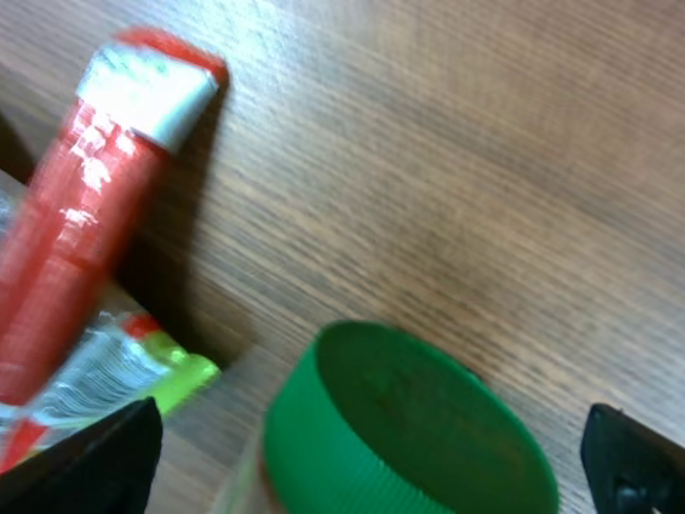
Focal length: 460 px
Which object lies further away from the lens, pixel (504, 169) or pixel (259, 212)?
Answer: Pixel (259, 212) is farther.
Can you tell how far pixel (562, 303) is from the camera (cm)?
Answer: I'd say 12.7 centimetres.
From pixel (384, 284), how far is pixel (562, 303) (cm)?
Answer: ~5.1 centimetres
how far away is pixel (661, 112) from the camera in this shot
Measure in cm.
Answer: 11.3 centimetres.
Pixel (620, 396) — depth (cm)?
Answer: Looks like 12.8 centimetres.
